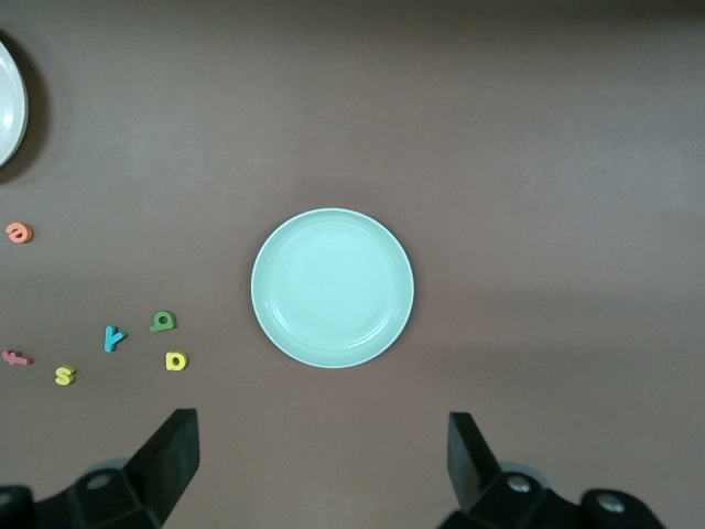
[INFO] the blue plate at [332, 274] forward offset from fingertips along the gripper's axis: 37.6 cm
